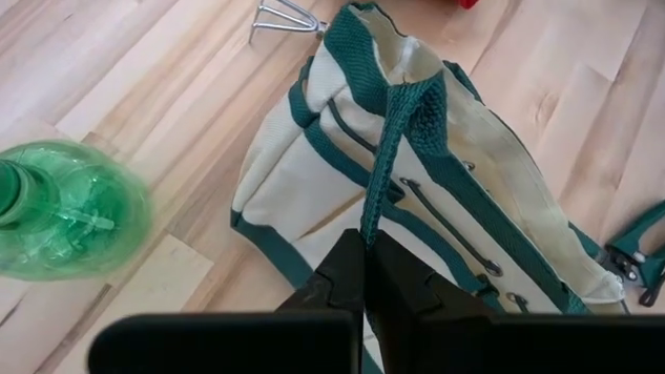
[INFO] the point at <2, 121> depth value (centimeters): 25
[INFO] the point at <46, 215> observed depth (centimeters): 18
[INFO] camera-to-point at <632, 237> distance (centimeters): 31
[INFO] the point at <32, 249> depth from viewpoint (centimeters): 18
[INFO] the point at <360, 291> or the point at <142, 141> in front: point at <360, 291>
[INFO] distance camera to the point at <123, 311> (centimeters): 24
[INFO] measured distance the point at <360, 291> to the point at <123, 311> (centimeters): 24
